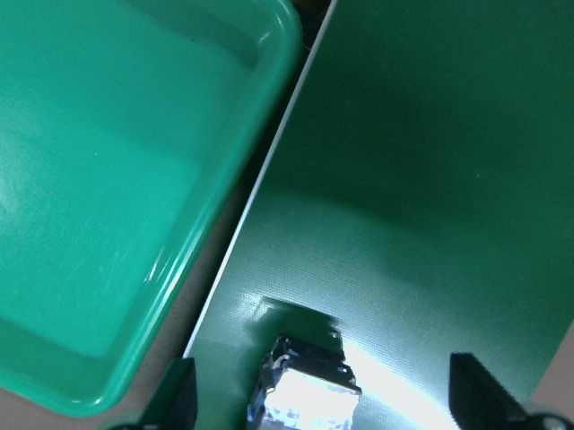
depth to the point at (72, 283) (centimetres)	24
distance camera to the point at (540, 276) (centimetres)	18
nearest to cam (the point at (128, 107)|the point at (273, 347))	point at (273, 347)
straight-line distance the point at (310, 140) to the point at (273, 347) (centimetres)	9
